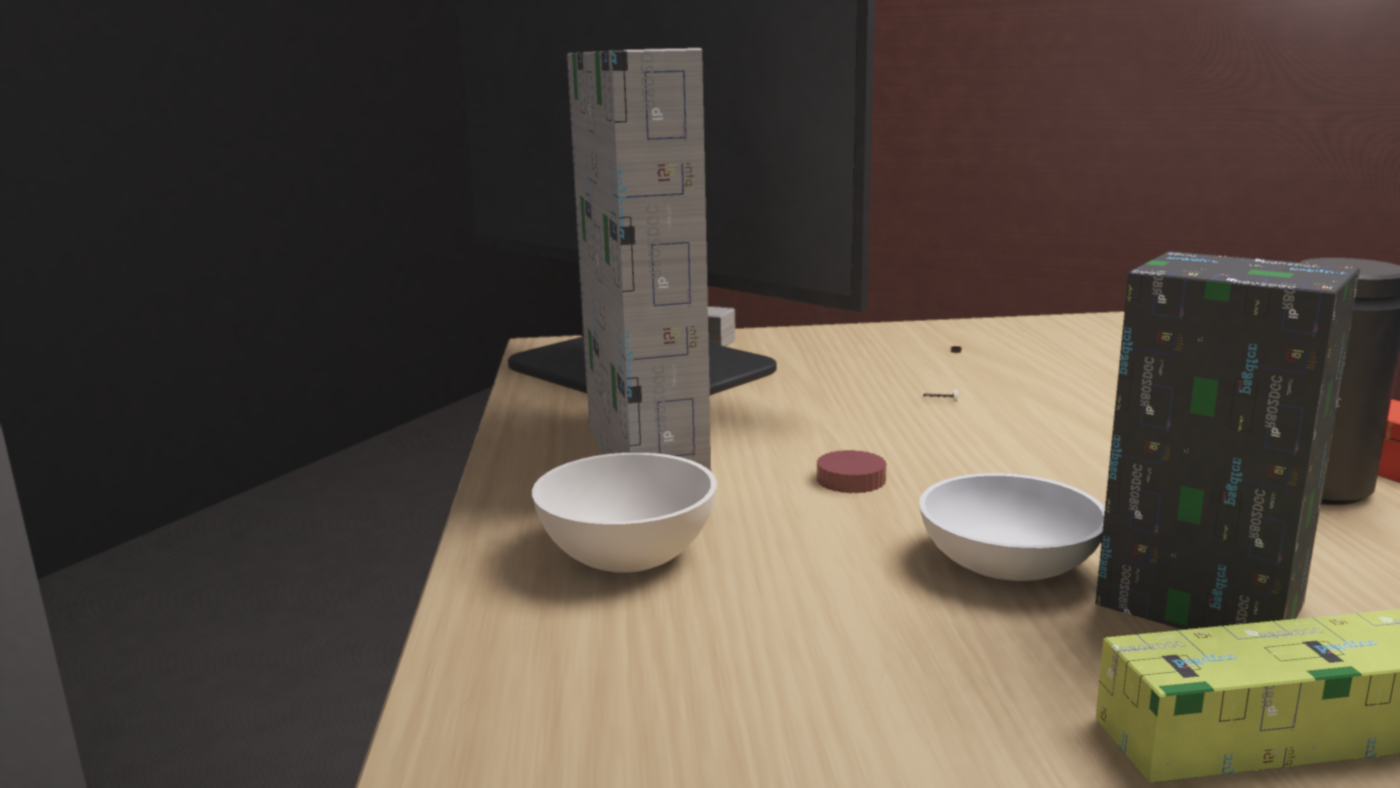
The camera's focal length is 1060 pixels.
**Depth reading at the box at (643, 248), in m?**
About 0.63 metres from the camera.

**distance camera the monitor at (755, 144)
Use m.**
Its depth is about 0.83 metres.

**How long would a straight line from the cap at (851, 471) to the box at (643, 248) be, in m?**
I'd say 0.21 metres.

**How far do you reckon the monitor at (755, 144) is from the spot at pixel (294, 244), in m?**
~2.77 metres

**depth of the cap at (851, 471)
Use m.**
Roughly 0.71 metres.

